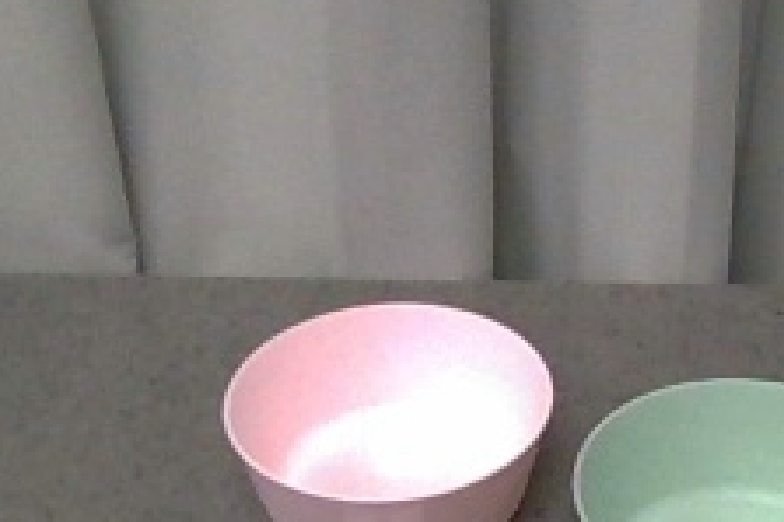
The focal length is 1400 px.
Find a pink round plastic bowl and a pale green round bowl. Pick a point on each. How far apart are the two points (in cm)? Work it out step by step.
Pink round plastic bowl: at (390, 422), depth ≈ 56.1 cm
Pale green round bowl: at (761, 485), depth ≈ 51.6 cm
Difference in the image plane ≈ 14.3 cm
Depth difference = 56.1 − 51.6 = 4.5 cm
Total distance = √(difference in the image plane² + depth difference²) = √(14.3² + 4.5²) = 15.0 cm
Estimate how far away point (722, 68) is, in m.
0.616
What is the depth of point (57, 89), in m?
0.610
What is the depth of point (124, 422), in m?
0.571
